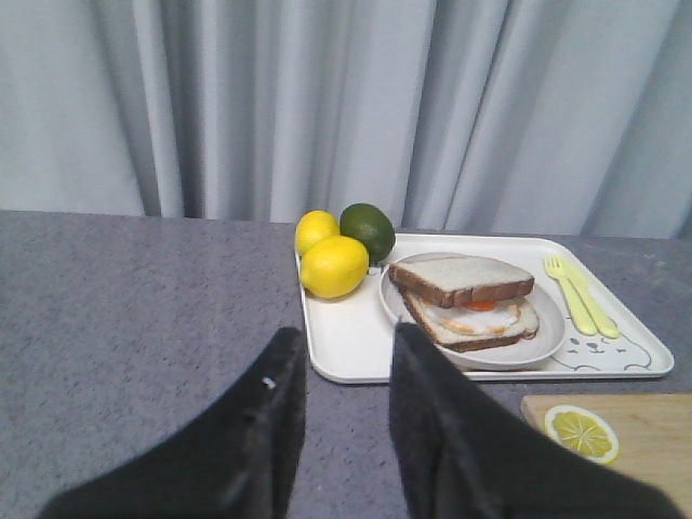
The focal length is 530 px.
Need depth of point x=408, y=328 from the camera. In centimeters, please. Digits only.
11.4
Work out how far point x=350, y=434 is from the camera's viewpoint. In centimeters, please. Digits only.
43.3
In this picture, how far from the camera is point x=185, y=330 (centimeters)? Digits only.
51.6
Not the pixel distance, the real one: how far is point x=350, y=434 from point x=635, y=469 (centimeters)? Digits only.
22.3
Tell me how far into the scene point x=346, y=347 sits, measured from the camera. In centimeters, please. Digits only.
51.7
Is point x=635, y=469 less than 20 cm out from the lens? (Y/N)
N
